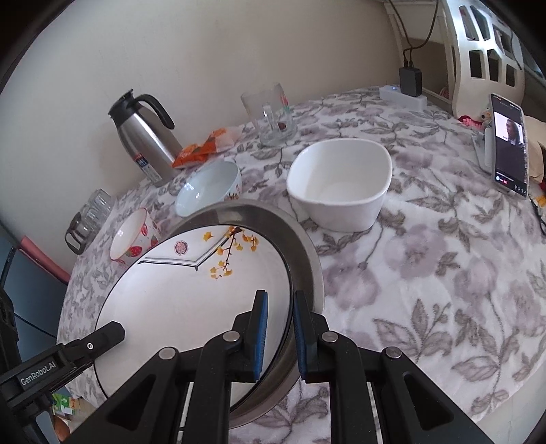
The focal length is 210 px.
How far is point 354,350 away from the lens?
0.066 meters

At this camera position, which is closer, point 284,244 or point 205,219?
point 284,244

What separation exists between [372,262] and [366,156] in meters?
0.122

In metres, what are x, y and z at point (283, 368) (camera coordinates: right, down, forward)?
(0.004, 0.074, 0.106)

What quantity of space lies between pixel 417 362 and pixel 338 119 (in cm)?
42.6

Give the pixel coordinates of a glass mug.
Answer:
(270, 116)

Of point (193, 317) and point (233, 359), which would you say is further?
point (193, 317)

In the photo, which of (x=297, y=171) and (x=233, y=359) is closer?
(x=233, y=359)

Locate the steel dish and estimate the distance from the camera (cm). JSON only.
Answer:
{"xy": [307, 253], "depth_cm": 15.3}

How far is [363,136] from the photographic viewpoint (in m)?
0.306

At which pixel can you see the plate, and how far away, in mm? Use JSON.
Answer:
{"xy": [191, 301], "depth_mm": 179}

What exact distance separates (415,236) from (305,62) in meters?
0.527

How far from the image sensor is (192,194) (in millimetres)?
315

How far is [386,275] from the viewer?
181mm

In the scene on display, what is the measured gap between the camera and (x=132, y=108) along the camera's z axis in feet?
1.095

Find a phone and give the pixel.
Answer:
(508, 143)

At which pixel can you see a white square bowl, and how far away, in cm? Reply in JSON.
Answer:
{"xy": [341, 181], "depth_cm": 26.4}

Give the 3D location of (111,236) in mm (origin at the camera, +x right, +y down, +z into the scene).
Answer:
(-486, -14, 476)

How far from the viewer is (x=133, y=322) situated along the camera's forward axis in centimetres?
15.3

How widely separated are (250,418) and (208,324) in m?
0.093

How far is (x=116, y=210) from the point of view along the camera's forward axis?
57.2 centimetres

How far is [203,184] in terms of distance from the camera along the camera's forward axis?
322mm
